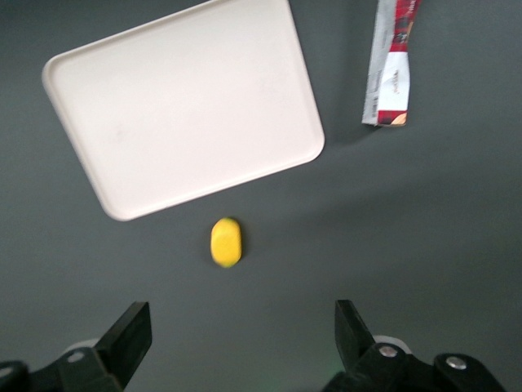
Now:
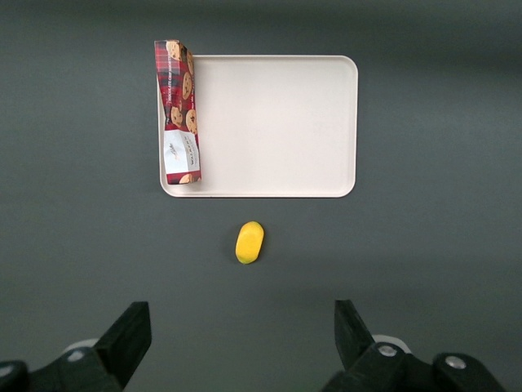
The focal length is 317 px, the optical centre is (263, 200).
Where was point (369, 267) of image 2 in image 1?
[369, 228]
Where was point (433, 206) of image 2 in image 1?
[426, 136]
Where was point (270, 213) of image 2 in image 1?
[239, 202]
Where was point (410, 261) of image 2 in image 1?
[415, 207]
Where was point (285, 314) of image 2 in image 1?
[291, 303]
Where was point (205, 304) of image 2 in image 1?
[203, 317]
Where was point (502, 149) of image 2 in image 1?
[498, 35]
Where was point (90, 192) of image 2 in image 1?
[36, 243]
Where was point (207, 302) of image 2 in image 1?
[205, 315]
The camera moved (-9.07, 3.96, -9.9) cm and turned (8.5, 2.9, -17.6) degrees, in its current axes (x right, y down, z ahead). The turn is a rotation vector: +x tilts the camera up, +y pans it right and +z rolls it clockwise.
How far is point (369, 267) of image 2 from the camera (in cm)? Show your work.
Match in image 1: (369, 228)
Lens distortion: small
With the camera's turn undone = (369, 228) rotated by (-8.5, -2.9, 17.6) degrees = (334, 304)
Parallax in y = 304 - 267 = 37 px
Pixels from centre = 304 - 200 = 104 px
Depth = (focal length * move down - pixels from centre * move ahead) / parallax = (317 * 3.96 - 104 * (-9.9)) / 37 = (1255.32 - (-1029.6)) / 37 = 2284.92 / 37 = 61.8 cm
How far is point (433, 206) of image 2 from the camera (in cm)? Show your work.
Match in image 1: (426, 136)
Lens distortion: small
With the camera's turn undone = (426, 136) rotated by (-8.5, -2.9, 17.6) degrees = (410, 232)
Parallax in y = 232 - 206 = 26 px
Pixels from centre = 232 - 200 = 32 px
Depth = (focal length * move down - pixels from centre * move ahead) / parallax = (317 * 3.96 - 32 * (-9.9)) / 26 = (1255.32 - (-316.8)) / 26 = 1572.12 / 26 = 60.5 cm
